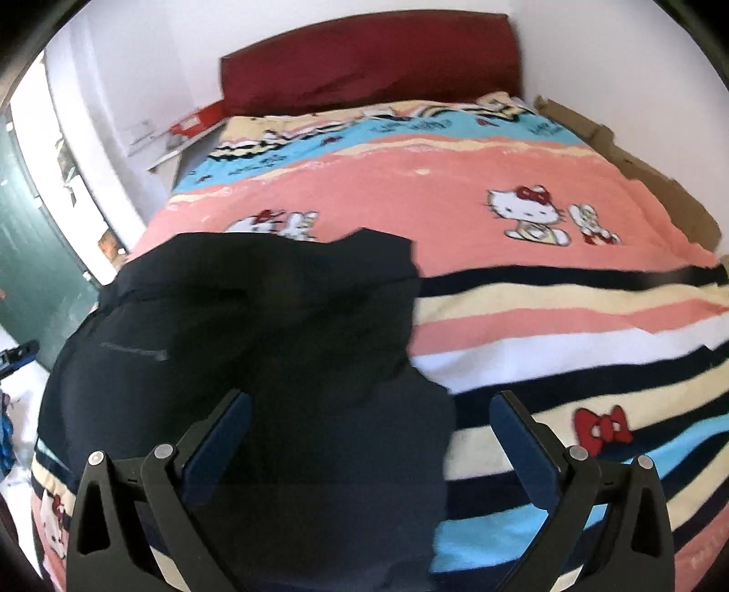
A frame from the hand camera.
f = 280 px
Input: Compute the depth of the garment @ (255, 346) in camera coordinates.
Output: 185 millimeters
Input: In terms of depth, which comes first from the camera: the spot at pixel (512, 135) or the spot at pixel (410, 83)?
Output: The spot at pixel (512, 135)
Input: What's the camera's distance to the spot at pixel (177, 206)?
Output: 729 millimeters
Input: Tell me the distance from the viewpoint to the spot at pixel (131, 314).
Output: 183 millimeters
